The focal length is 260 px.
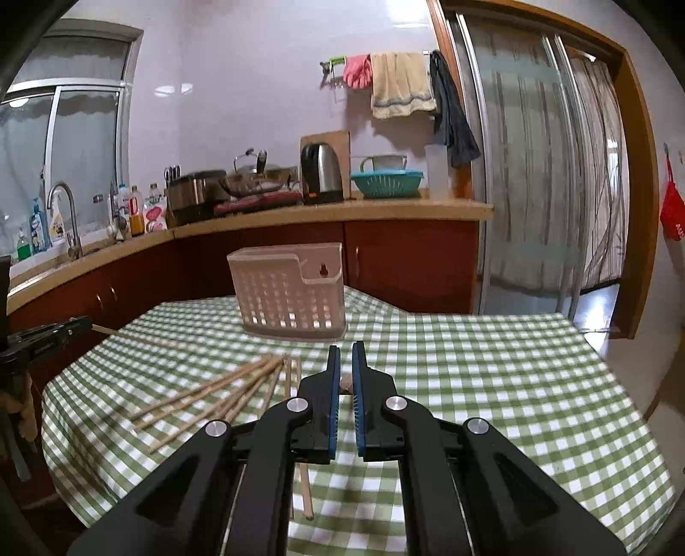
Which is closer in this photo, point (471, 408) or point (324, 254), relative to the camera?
point (471, 408)

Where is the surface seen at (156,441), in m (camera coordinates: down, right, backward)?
(0.183, -0.225, -0.213)

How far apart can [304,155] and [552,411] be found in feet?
3.043

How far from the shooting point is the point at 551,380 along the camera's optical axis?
0.256 meters

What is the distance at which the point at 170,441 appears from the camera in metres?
0.217

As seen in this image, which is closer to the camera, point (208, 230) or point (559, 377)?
point (559, 377)

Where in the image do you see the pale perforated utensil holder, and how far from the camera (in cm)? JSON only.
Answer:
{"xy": [291, 294], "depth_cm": 39.4}

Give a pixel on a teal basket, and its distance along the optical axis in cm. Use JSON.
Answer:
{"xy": [387, 182], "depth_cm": 91.1}

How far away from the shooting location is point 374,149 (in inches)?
44.28

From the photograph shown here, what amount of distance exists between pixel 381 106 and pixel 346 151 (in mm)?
282

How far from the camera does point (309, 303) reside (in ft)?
1.294

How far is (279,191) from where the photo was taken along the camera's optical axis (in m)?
0.994

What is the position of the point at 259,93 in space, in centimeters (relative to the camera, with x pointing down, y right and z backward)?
(-111.4, -48.5, -113.8)

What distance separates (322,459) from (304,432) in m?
0.010

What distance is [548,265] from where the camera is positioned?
127.2 cm

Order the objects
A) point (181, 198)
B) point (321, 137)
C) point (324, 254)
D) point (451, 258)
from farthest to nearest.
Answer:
point (321, 137) > point (181, 198) > point (451, 258) > point (324, 254)

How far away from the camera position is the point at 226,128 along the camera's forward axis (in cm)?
126.1

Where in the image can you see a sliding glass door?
[534, 192]

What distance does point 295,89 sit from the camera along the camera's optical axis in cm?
109.1

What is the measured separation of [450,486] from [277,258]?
0.361 m
